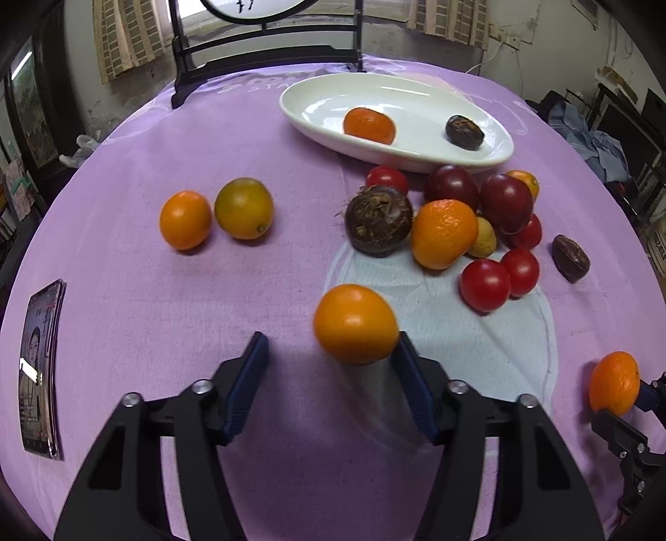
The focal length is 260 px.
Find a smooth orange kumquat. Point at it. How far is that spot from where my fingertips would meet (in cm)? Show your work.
Where the fingertips would meet: pixel (328, 340), depth ≈ 13.1 cm
Smooth orange kumquat: pixel (355, 323), depth ≈ 9.9 cm
Ahead = object depth - fingertip depth = 9.9 - 13.1 = -3.2 cm
Right of the fingertips ≈ 1.0 cm
Down from the fingertips ≈ -1.5 cm
Straight-line distance = √(ahead² + right² + down²) = √((-3.2)² + 1.0² + (-1.5)²) = 3.7 cm
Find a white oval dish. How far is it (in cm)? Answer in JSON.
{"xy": [416, 96], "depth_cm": 28.3}
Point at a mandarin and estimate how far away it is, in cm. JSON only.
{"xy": [369, 125], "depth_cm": 17.6}
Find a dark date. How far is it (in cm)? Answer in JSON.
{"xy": [464, 132], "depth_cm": 20.6}
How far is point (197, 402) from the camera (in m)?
0.066
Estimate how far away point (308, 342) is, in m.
0.125
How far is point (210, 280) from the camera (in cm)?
14.3
